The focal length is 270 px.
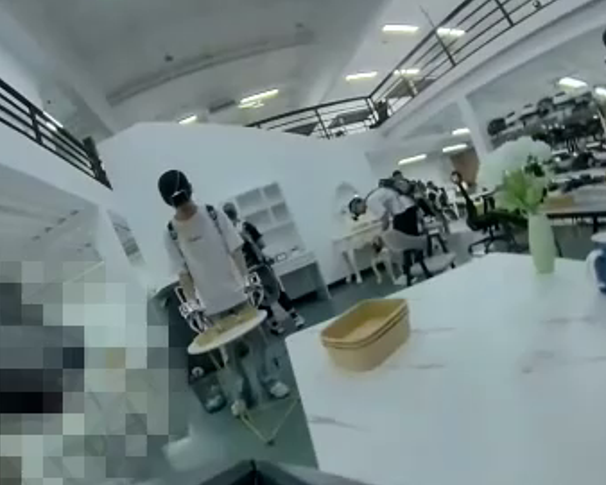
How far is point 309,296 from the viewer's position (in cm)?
407.6

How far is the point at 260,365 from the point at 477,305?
5.449ft

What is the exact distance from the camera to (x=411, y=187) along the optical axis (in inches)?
120.43

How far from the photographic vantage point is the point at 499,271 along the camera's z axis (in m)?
0.63

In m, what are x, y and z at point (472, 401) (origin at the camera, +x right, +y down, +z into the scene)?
(0.204, 0.166, 0.252)

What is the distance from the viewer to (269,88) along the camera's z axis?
5124 millimetres

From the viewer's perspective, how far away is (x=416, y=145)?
5.30 metres

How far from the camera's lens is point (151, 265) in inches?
137.42

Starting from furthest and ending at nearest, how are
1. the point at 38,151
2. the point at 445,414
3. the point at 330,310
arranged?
the point at 330,310, the point at 38,151, the point at 445,414

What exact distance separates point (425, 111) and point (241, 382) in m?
5.32

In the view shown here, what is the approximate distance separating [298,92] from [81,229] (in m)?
4.59

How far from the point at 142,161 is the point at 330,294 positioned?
3.48 meters

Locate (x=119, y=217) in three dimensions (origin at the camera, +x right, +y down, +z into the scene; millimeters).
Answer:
(-2501, -487, 3319)

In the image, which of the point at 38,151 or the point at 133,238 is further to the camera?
the point at 133,238

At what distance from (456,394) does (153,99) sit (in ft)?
18.49

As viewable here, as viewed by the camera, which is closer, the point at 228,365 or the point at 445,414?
the point at 445,414

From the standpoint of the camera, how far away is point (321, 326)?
0.69 m

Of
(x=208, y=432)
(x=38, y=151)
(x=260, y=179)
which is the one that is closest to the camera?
(x=208, y=432)

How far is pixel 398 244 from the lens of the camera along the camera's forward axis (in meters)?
2.15

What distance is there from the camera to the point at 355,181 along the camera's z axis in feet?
15.31

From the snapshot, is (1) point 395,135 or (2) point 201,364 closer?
(2) point 201,364

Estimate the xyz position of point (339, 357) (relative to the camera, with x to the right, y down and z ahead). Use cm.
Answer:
(6.8, 19.4, 43.5)

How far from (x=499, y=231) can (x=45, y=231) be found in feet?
20.76
